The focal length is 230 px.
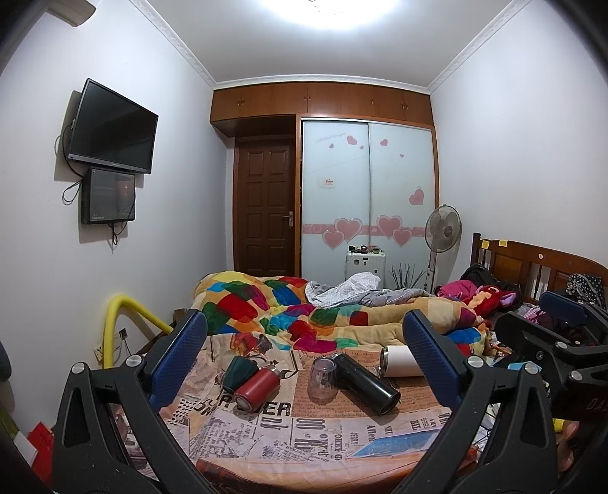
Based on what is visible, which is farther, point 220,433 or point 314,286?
point 314,286

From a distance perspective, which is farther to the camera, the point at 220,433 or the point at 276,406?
the point at 276,406

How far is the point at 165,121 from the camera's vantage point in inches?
57.83

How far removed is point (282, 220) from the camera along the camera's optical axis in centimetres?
304.9

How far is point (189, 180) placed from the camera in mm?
2028

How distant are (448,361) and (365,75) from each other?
2827 millimetres

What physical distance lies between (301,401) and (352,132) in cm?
245.7

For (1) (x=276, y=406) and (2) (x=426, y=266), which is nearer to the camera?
(1) (x=276, y=406)

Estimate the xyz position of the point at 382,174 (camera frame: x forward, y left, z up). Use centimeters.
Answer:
(231.0, -82.5, 74.5)

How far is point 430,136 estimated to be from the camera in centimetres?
220.5

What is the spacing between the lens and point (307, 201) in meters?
2.410

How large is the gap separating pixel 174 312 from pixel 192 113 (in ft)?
6.288

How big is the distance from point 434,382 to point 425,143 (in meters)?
2.789

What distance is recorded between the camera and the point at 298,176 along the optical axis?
2360 millimetres

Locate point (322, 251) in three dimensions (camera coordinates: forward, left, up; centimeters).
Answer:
(245.9, -18.7, -6.8)

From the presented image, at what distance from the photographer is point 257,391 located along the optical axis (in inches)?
16.85

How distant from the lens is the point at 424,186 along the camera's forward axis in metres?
2.289

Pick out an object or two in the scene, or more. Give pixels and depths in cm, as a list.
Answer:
- red metal bottle [255, 388]: 43.4 cm
- newspaper-print cloth [289, 422]: 38.4 cm
- black cylindrical flask [367, 383]: 43.2 cm
